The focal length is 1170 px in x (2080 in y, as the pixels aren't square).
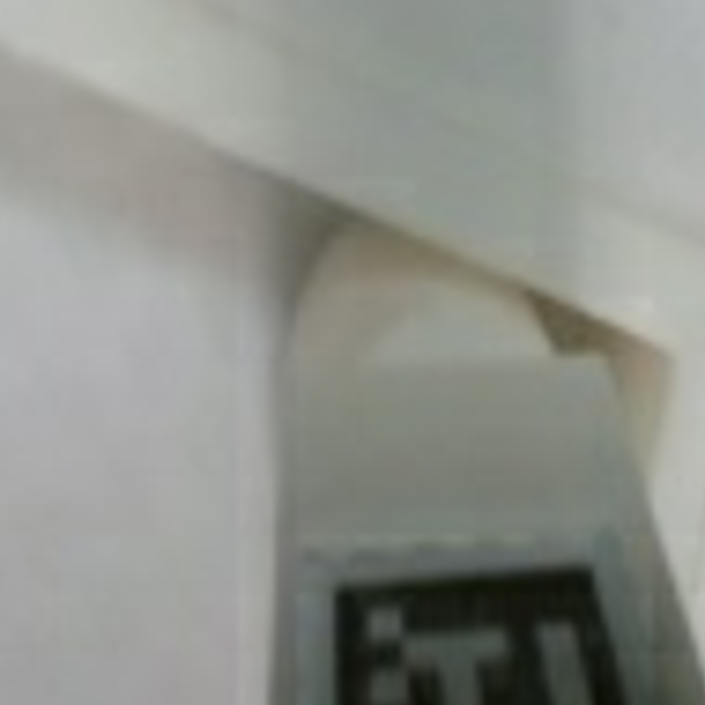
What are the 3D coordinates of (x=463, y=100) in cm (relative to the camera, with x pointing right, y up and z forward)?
(1.1, 1.3, 11.1)

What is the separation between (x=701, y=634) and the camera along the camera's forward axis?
125 mm

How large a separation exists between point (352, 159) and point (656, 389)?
0.035 metres

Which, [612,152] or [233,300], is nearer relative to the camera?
[612,152]

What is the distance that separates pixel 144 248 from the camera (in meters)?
0.138

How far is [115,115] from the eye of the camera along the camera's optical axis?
0.441ft

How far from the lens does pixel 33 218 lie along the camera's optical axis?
13.6cm

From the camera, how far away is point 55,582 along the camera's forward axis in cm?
14.4

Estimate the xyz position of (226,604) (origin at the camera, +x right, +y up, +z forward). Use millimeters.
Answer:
(-16, -18, 147)

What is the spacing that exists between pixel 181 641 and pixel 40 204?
3.5 cm

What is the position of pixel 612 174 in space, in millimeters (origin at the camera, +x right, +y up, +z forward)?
(25, 10, 114)

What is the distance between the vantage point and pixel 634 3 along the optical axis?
0.111m

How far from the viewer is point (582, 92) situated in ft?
0.367

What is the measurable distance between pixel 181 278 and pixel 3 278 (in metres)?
0.020

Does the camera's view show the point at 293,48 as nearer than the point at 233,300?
Yes

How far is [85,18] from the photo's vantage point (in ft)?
0.351

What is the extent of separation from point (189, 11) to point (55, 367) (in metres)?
0.042

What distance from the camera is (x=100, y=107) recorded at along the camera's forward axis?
13.4 centimetres

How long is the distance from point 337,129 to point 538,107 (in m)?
0.019

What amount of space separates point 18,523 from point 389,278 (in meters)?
0.051
